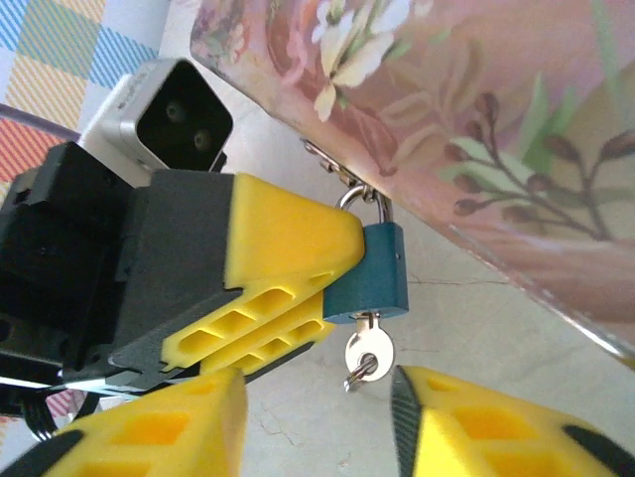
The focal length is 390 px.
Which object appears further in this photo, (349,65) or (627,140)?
(349,65)

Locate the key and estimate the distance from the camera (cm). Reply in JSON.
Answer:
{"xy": [369, 350], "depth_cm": 10.8}

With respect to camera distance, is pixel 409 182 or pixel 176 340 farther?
pixel 176 340

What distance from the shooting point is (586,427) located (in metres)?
0.063

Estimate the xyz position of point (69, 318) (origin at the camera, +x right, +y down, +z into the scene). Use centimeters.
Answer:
(-7.3, 2.3, 11.5)

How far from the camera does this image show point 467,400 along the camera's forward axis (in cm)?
7.2

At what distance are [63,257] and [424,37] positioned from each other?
0.111 metres

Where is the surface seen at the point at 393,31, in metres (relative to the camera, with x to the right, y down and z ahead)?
(0.017, -0.043, 0.080)

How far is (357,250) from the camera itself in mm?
108

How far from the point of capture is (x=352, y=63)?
89mm

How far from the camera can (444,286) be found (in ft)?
0.505

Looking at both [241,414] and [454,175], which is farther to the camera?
[241,414]

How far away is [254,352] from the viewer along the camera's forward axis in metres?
0.123

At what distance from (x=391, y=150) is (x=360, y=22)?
3.6 cm

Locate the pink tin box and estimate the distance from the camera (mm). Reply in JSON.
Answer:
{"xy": [477, 119], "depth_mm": 61}

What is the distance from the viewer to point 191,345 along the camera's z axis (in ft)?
0.356

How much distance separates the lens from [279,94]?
11.1cm

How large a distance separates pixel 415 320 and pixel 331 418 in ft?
0.221

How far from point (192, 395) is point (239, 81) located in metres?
0.101

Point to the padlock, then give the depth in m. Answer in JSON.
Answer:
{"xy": [375, 266], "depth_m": 0.108}
